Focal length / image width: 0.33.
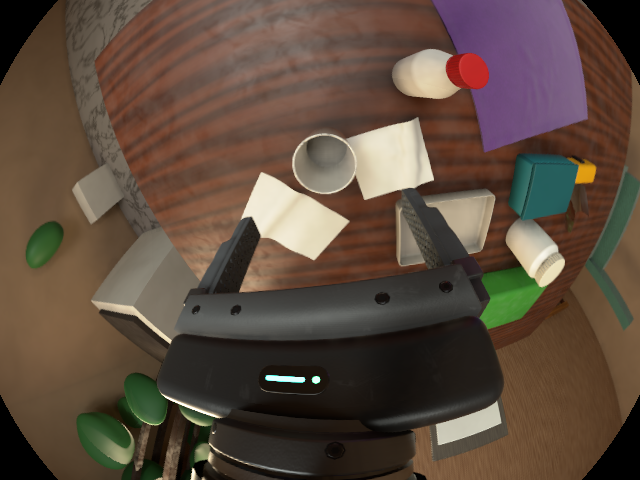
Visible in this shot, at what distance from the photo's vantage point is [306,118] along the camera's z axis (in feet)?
0.909

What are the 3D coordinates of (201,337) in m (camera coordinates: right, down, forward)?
(-0.043, 0.035, 0.063)

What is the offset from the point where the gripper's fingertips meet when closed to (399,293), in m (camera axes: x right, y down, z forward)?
(0.020, 0.036, -0.093)

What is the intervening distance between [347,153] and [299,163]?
3.01 inches

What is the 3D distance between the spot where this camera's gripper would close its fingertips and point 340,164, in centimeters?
17.6

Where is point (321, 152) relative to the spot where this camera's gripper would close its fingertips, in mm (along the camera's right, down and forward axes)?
(-2, -111, 147)

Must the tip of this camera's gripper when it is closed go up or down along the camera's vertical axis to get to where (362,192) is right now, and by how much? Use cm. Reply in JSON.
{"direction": "up", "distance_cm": 6.0}

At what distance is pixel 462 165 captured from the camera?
29.8 cm

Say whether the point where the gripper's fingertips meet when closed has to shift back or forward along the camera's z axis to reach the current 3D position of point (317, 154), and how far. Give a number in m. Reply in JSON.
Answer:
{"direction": "forward", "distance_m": 0.150}

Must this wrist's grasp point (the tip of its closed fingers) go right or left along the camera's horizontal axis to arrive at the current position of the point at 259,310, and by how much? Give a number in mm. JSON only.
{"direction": "left", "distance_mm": 25}

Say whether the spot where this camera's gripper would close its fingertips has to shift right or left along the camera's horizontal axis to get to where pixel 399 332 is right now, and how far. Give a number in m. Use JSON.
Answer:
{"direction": "right", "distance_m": 0.017}

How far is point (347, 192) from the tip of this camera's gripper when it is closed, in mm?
210

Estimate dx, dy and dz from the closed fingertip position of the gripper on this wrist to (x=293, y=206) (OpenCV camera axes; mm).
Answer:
(-50, -39, 215)

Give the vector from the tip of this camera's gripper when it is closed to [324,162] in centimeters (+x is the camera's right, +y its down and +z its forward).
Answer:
(0.3, -9.8, 15.7)

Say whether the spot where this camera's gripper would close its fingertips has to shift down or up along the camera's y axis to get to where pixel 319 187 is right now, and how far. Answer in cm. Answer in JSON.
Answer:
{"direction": "up", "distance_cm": 4.6}

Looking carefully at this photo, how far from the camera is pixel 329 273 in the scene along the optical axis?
47.3 cm

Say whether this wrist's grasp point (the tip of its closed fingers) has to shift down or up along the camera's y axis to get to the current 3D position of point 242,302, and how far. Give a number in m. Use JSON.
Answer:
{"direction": "down", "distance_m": 0.042}

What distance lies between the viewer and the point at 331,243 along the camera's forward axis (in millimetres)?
419

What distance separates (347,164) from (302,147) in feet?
0.211

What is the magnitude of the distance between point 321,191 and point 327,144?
0.090 m
